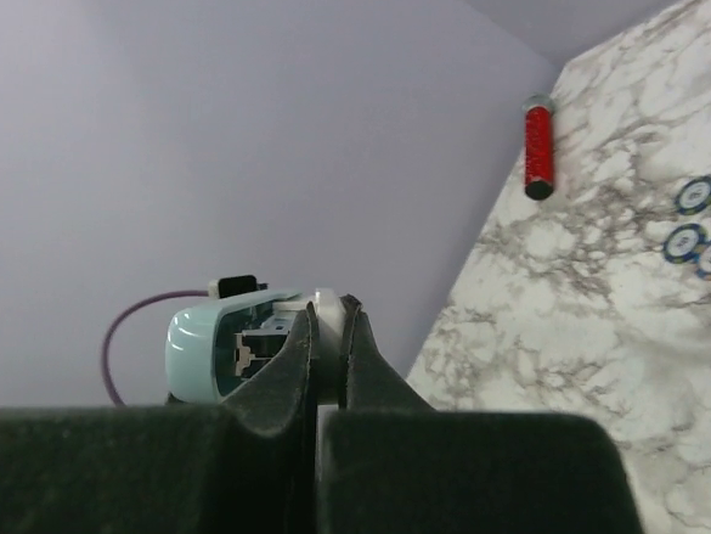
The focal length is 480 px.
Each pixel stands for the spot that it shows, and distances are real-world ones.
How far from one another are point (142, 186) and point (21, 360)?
1.059 feet

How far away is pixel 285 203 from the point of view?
2.599ft

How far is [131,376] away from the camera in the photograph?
0.736 meters

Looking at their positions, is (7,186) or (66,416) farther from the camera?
(7,186)

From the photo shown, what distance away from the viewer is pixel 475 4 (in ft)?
2.710

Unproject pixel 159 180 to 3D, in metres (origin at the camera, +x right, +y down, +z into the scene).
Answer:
(-0.306, -0.135, 0.743)

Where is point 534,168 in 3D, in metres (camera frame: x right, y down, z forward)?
(0.256, -0.141, 0.679)

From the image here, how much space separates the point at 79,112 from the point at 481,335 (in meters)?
0.682

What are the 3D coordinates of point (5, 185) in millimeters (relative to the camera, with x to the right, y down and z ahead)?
(-522, -121, 704)

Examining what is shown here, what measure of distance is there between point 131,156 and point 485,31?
641 millimetres

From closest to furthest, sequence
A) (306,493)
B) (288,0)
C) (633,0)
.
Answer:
(306,493) < (633,0) < (288,0)

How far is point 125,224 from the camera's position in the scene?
0.735m

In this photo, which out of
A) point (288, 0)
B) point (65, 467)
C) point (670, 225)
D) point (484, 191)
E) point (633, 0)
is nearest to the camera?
point (65, 467)

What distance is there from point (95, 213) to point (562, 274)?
26.37 inches

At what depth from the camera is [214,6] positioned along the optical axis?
2.468 feet

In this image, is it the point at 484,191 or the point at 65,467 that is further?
the point at 484,191

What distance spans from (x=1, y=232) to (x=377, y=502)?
2.829 ft

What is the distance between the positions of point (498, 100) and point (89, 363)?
81.7 cm

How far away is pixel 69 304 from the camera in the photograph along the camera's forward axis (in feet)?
2.382

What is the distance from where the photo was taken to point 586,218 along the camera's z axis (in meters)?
0.570

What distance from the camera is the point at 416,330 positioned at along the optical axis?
33.38 inches

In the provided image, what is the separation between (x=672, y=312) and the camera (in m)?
0.397

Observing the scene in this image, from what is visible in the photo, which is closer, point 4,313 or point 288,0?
point 4,313
